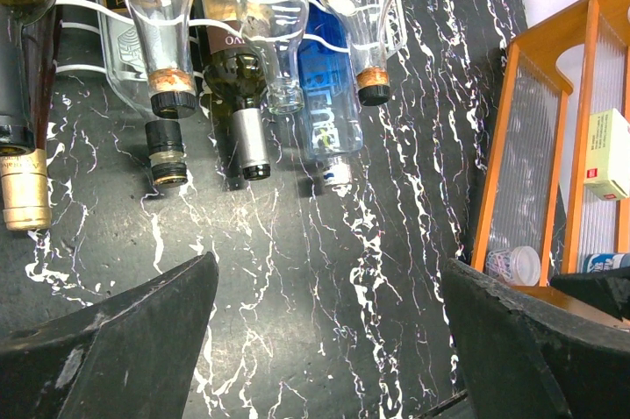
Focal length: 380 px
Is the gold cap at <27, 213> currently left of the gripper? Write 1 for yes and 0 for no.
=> 1
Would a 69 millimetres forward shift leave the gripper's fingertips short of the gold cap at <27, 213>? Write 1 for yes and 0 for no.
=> 1
